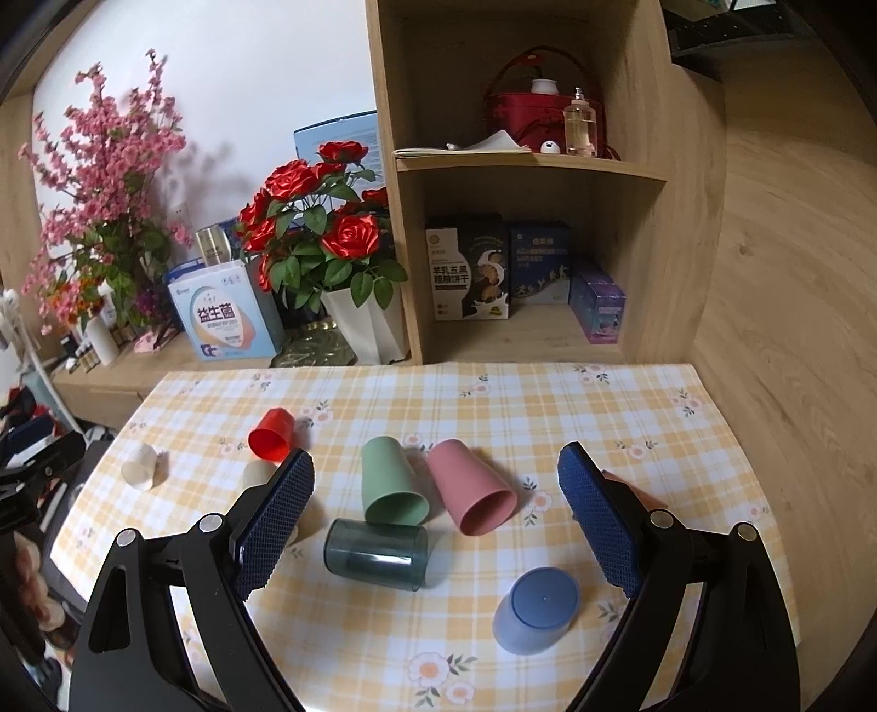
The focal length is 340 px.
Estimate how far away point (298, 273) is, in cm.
43.6
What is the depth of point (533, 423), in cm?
47.1
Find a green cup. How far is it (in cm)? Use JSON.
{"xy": [406, 507], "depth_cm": 36.7}
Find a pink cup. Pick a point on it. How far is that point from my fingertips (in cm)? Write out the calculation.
Where the fingertips would meet: at (435, 457), depth ≈ 12.9 cm
Pink cup: at (449, 460), depth ≈ 36.5 cm
Forward = object depth - fingertip depth = 36.5 - 12.9 = 23.6 cm
Right of the fingertips ≈ 1.7 cm
Down from the fingertips ≈ 7.0 cm
Straight-line distance = sqrt(forward^2 + right^2 + down^2) = sqrt(23.6^2 + 1.7^2 + 7.0^2) = 24.7 cm
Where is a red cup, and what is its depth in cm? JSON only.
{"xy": [272, 438], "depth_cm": 46.6}
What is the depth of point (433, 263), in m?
0.701
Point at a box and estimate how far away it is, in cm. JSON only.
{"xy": [540, 246], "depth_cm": 72.4}
